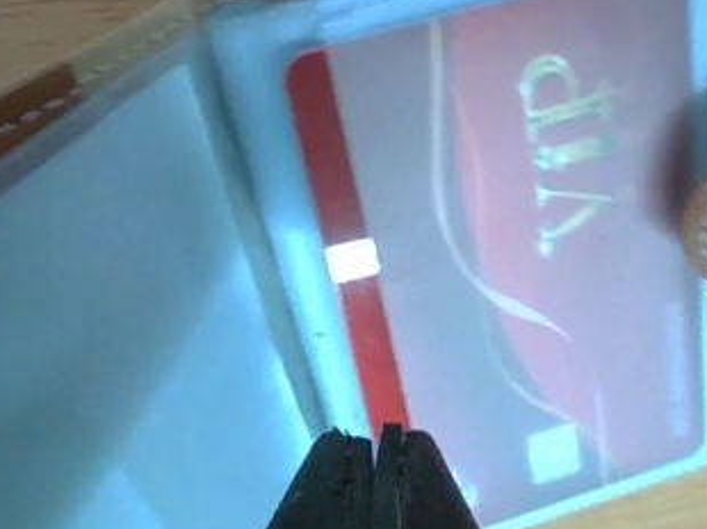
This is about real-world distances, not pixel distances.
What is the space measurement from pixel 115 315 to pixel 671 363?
8.8 centimetres

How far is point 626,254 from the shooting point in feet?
0.422

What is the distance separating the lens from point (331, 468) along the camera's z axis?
0.279 ft

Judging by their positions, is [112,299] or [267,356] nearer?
[112,299]

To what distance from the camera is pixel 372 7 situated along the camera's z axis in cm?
10.6

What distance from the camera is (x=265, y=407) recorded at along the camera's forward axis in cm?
12.2

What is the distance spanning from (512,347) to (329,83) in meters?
0.050

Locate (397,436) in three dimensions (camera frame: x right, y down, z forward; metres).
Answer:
(0.005, 0.017, 0.092)

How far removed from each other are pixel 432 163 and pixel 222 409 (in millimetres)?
41

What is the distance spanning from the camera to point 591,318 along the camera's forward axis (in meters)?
0.133

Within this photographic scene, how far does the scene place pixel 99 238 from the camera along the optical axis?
0.094 metres

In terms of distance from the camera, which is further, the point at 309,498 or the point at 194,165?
the point at 194,165

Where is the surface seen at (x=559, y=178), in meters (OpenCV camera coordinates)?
(0.028, -0.012, 0.120)

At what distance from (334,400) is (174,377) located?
3.3 cm

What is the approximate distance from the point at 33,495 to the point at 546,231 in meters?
0.072

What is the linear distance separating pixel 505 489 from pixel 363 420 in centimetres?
2.9

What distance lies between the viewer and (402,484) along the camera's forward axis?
0.269 ft

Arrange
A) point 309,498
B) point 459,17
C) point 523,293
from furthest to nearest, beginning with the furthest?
point 523,293 > point 459,17 > point 309,498

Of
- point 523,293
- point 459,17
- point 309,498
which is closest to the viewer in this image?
point 309,498

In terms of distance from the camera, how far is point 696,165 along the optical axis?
0.124m

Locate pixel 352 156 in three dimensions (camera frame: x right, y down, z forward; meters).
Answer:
(0.000, -0.014, 0.113)

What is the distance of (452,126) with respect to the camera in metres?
0.114
